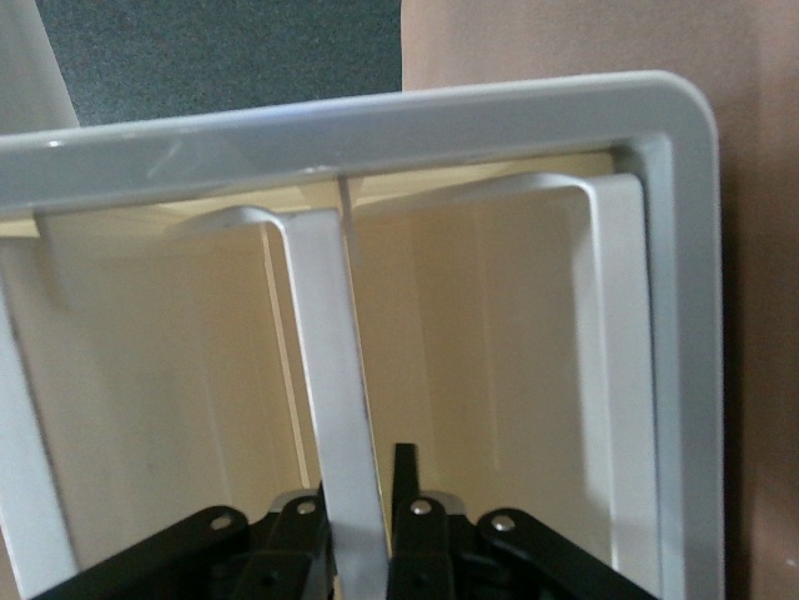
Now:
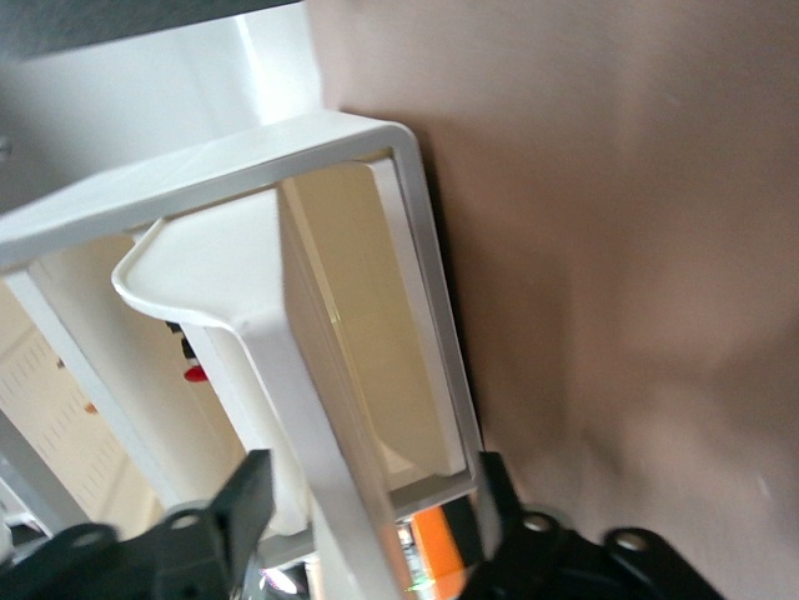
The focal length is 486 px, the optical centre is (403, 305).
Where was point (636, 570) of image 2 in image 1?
on the gripper
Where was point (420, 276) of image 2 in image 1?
[659, 484]
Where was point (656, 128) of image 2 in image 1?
out of view
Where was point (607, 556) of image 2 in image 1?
on the gripper
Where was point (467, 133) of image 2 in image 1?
out of view
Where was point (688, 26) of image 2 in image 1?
out of view
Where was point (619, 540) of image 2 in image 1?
on the gripper
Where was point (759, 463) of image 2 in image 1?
out of view
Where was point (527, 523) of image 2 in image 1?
on the gripper
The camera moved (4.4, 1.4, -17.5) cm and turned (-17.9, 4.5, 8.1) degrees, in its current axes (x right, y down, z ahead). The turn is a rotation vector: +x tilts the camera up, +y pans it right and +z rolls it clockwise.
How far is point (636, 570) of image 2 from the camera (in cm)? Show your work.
Same point in image 1: it moves with the camera, so can't triangulate
Depth ≈ 9.4 cm
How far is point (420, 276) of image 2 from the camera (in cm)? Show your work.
Same point in image 1: (659, 484)
Lens distortion: small
With the camera's turn undone = (659, 484) rotated by (17.9, -4.5, -8.1) degrees = (611, 290)
Disparity in x = 611 − 420 = 191 px
Pixels from centre = 611 − 403 = 208 px
Depth = (focal length × move right − pixels from centre × move ahead) / disparity = (486 × 4.4 − 208 × (-17.5)) / 191 = (2138.4 − (-3640)) / 191 = 5778.4 / 191 = 30.3 cm
